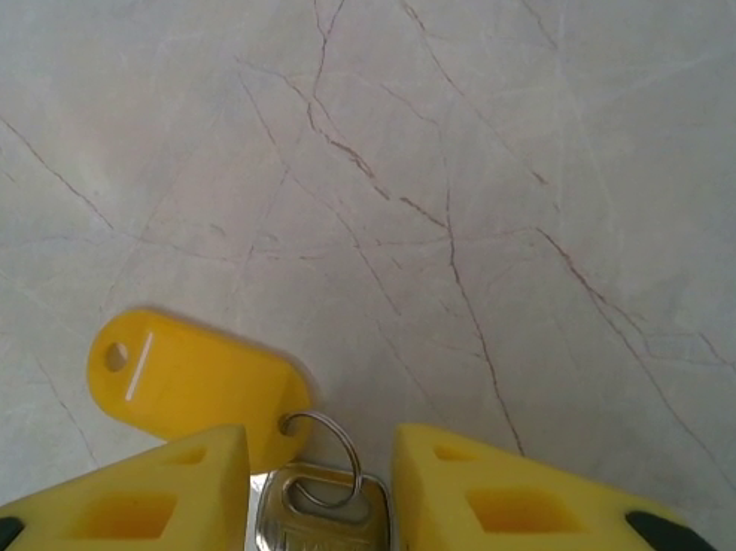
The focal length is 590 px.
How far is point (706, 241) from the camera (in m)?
0.090
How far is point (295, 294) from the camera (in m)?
0.111
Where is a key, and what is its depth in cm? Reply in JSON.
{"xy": [319, 538], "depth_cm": 10.1}
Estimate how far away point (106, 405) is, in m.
0.117
